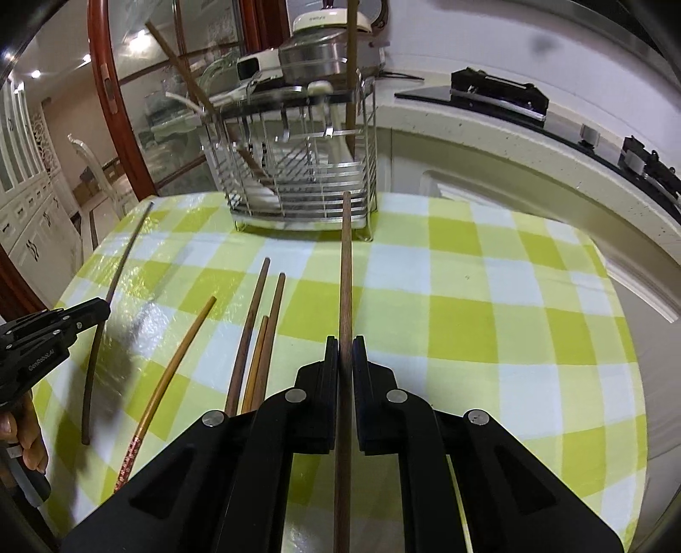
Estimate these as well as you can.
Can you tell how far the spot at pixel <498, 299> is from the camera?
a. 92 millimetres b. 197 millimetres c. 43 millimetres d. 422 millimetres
b. 197 millimetres
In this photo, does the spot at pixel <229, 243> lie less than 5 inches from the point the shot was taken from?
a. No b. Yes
a. No
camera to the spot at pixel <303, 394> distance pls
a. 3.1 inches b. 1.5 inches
a. 3.1 inches
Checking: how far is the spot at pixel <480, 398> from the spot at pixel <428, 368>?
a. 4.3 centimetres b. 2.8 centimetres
a. 4.3 centimetres
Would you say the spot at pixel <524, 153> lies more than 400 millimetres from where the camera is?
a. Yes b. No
b. No
